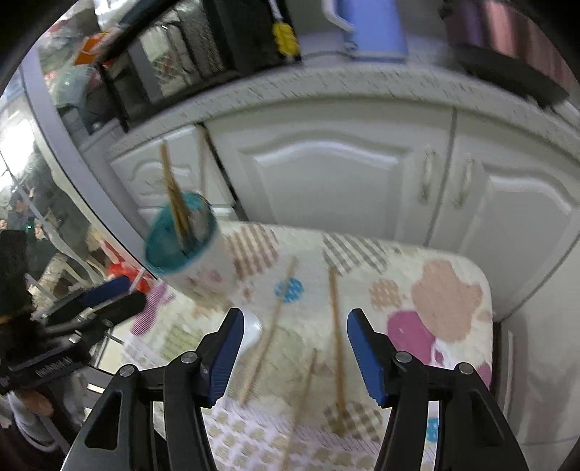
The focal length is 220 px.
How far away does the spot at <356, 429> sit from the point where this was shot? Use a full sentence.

The camera is separated from the spot at <356, 429> by 7.5 inches.

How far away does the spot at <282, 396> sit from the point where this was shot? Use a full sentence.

The camera is separated from the spot at <282, 396> by 9.2 inches.

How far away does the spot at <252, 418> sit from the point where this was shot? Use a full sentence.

The camera is separated from the spot at <252, 418> by 8.7 inches.

